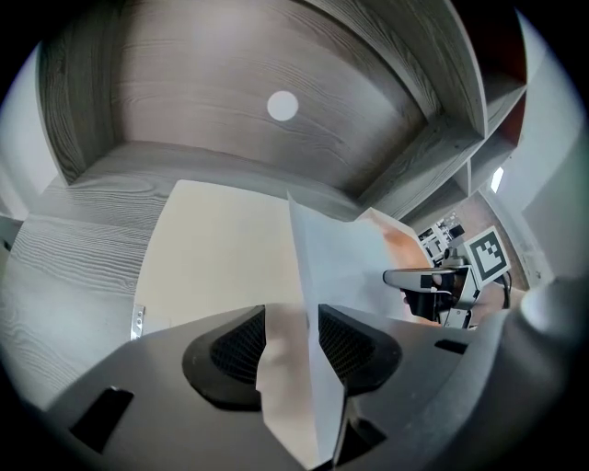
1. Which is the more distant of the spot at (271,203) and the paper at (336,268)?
That would be the spot at (271,203).
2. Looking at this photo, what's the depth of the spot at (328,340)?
Roughly 8.2 cm.
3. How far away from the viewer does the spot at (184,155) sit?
17.5 cm from the camera.
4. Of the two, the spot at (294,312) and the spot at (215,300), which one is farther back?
The spot at (294,312) is the more distant one.
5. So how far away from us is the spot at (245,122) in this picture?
I'd estimate 19.0 cm.
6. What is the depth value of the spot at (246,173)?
Close to 21.8 cm.
